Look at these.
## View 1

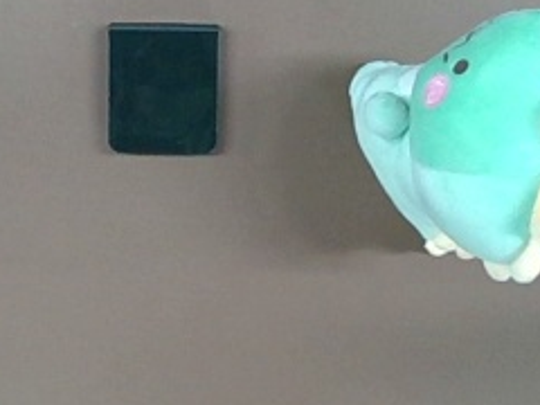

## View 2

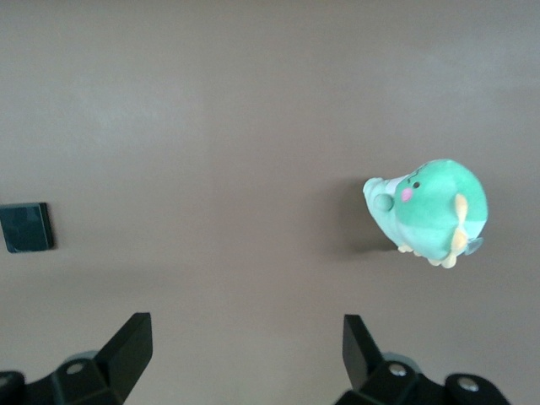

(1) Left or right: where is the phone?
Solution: left
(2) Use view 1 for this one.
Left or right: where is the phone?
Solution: left
